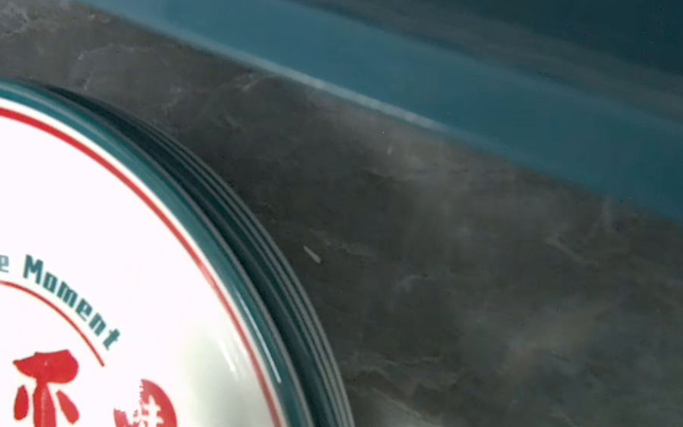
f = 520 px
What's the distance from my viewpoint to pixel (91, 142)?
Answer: About 10.7 centimeters
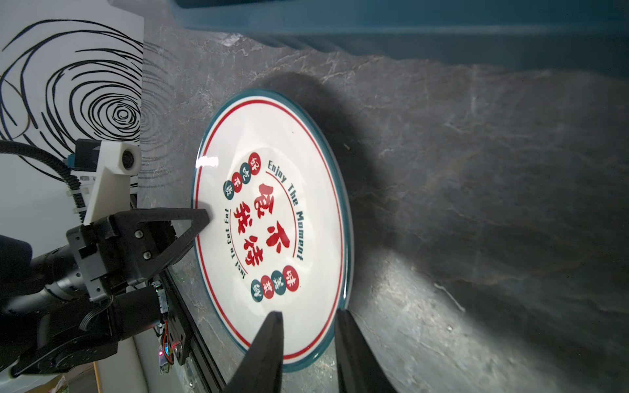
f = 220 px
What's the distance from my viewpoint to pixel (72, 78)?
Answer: About 42.2 centimeters
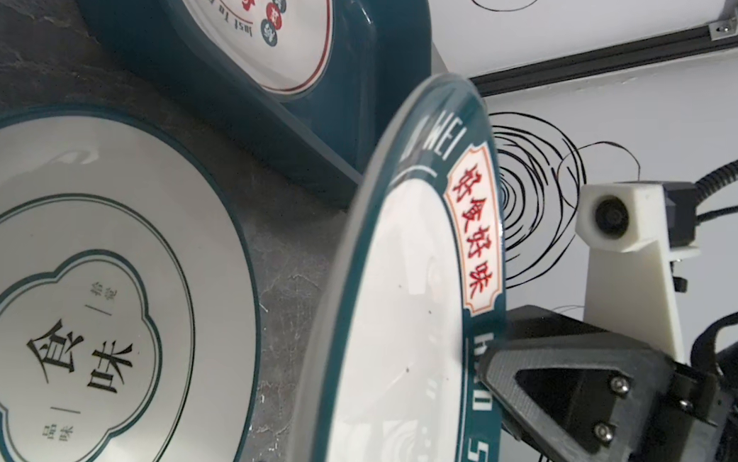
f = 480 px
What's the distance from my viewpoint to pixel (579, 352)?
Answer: About 23.3 centimeters
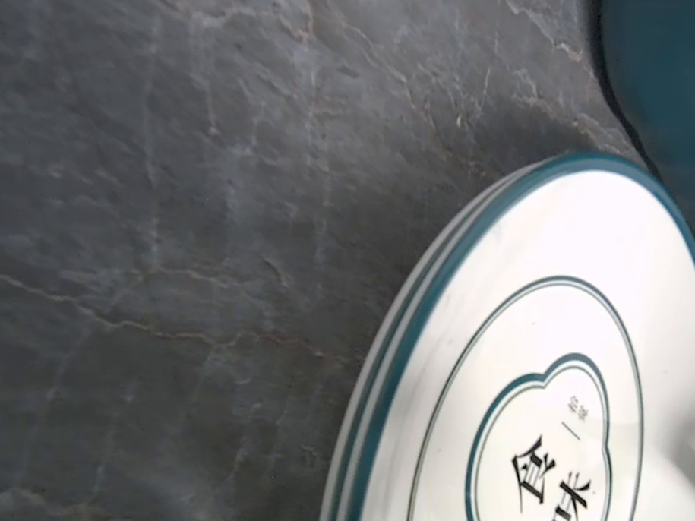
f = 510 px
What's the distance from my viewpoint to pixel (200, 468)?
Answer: About 10.6 centimeters
